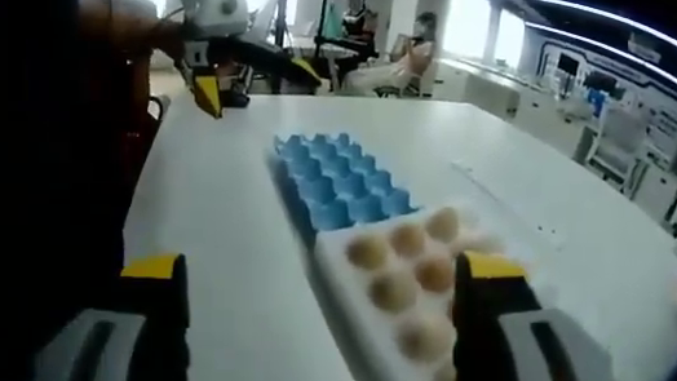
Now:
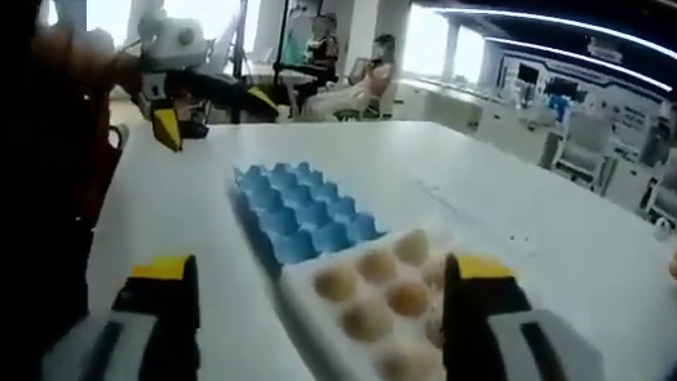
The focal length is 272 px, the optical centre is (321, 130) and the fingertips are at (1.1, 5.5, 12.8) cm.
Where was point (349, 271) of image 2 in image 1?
[381, 242]
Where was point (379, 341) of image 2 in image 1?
[403, 313]
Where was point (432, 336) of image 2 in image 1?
[450, 315]
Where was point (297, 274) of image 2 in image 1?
[331, 241]
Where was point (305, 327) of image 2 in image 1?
[334, 294]
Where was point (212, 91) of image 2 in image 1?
[256, 58]
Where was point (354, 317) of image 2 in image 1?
[382, 286]
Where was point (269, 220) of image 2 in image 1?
[307, 187]
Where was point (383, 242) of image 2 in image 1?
[415, 217]
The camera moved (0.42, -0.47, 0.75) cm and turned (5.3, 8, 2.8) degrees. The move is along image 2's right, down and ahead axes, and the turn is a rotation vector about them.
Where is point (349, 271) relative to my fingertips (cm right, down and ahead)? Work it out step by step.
In image 1: (381, 242)
Lens distortion: too large to triangulate
Estimated depth: about 24.2 cm
Right of the camera: about 2.7 cm
Down from the camera: about 14.0 cm
From the fingertips = (right, down, depth) - fingertips = (2.7, 14.0, 24.2) - (1.1, 5.5, 12.8) = (1.6, 8.5, 11.4) cm
Would closing now pinch that exact spot? no
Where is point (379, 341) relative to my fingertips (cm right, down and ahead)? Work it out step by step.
In image 1: (403, 313)
Lens distortion: too large to triangulate
Estimated depth: about 16.2 cm
Right of the camera: about 4.5 cm
Down from the camera: about 16.7 cm
From the fingertips = (right, down, depth) - fingertips = (4.5, 16.7, 16.2) - (1.1, 5.5, 12.8) = (3.4, 11.2, 3.4) cm
Would closing now pinch that exact spot? no
